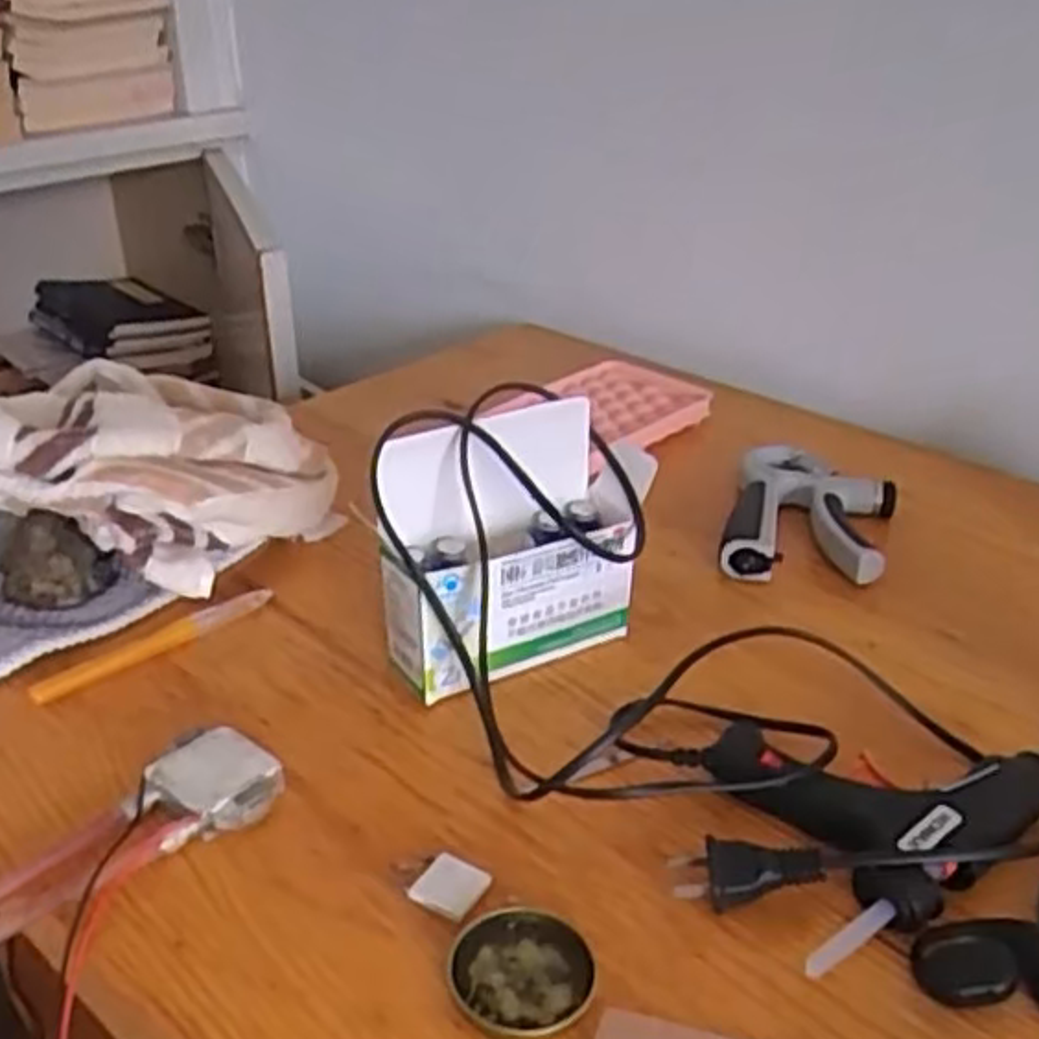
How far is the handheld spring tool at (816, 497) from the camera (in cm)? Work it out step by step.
Opposite edges: (728, 514), (894, 514)
Actual size across the line of sight: about 10.0 cm
Size in the image = 894 - 728 = 166 px
Focal length: about 1100 px
Distance = focal length * actual size / size in the image = 1100 * 10.0 / 166 = 66.3 cm
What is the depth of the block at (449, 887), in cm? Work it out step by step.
Opposite edges: (421, 871), (478, 902)
Actual size across the line of sight: about 2.5 cm
Size in the image = sqrt((478 - 421)^2 + (902 - 871)^2) = 65 px
Distance = focal length * actual size / size in the image = 1100 * 2.5 / 65 = 42.3 cm
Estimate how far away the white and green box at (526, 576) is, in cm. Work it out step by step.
Opposite edges: (516, 406), (516, 674)
Actual size across the line of sight: about 13.0 cm
Size in the image = 674 - 406 = 268 px
Distance = focal length * actual size / size in the image = 1100 * 13.0 / 268 = 53.4 cm
